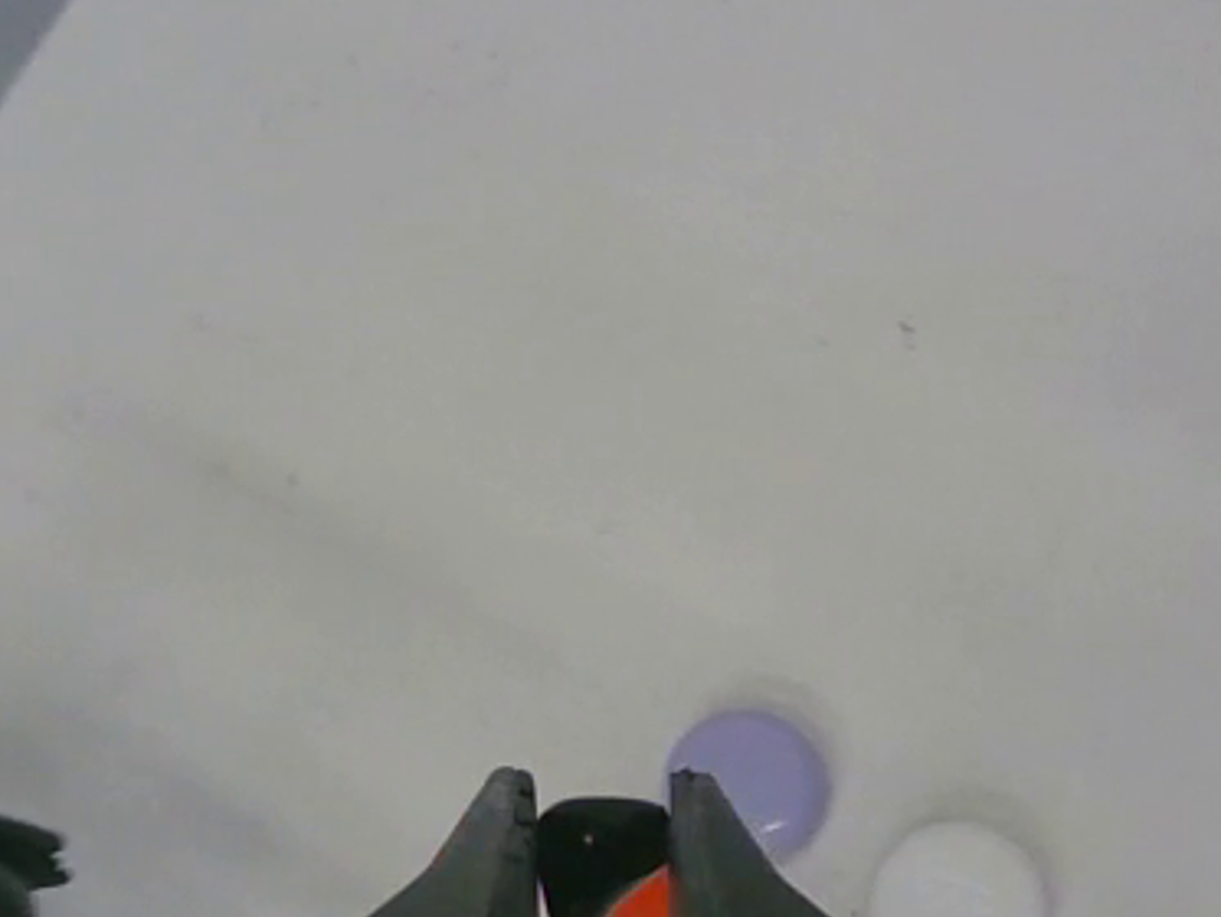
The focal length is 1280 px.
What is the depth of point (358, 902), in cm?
42.6
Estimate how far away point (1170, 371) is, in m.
0.395
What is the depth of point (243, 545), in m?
0.490
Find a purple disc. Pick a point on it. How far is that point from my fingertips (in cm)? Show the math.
Where the fingertips would meet: pixel (607, 802), depth: about 14.9 cm
Purple disc: pixel (757, 754), depth: about 37.8 cm
Forward = object depth - fingertip depth = 37.8 - 14.9 = 22.9 cm
Right of the fingertips: about 4.2 cm
Down from the fingertips: about 1.3 cm
Total distance = sqrt(forward^2 + right^2 + down^2) = sqrt(22.9^2 + 4.2^2 + 1.3^2) = 23.3 cm
